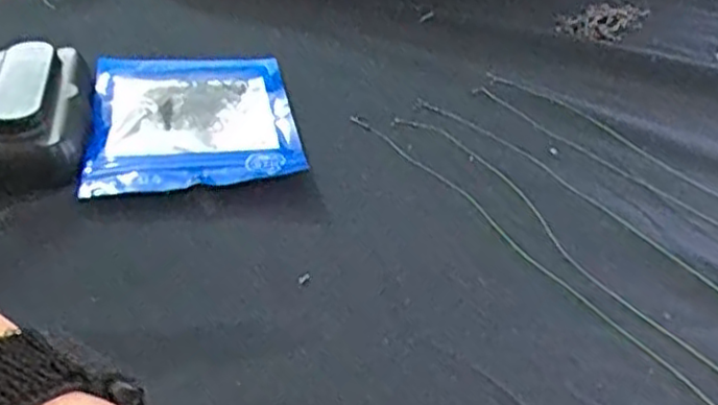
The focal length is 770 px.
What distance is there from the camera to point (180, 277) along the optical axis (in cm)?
29.0

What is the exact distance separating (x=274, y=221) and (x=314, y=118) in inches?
3.67

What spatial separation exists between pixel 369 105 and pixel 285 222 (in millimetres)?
120

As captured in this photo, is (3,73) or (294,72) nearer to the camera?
(3,73)

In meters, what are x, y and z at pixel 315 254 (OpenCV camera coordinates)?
(-0.017, 0.021, 0.305)

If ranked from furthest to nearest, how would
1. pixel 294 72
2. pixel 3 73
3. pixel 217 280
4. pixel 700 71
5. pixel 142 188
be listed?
1. pixel 700 71
2. pixel 294 72
3. pixel 3 73
4. pixel 142 188
5. pixel 217 280

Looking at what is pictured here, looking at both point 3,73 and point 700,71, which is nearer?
point 3,73

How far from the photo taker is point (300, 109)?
1.318 feet

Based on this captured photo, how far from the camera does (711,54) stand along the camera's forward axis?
497 mm

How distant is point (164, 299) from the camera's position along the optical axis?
0.280 m

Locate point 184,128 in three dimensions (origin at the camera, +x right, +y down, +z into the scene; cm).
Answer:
(-8.7, -3.7, 38.1)

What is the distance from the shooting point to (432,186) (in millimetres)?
353

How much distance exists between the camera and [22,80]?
35.6 centimetres

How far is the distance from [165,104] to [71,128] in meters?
0.050

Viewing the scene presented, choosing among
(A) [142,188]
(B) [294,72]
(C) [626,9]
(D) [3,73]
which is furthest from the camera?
(C) [626,9]

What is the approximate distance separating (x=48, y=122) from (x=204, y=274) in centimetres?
11.3

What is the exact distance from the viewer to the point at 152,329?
0.268 meters

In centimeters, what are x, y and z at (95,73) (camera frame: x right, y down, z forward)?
(-14.2, -6.9, 41.3)

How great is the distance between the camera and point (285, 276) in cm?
29.4

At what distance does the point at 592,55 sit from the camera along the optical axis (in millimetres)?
484

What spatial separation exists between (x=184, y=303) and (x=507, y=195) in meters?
0.157

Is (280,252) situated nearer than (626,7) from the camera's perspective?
Yes

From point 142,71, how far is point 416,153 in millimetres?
164
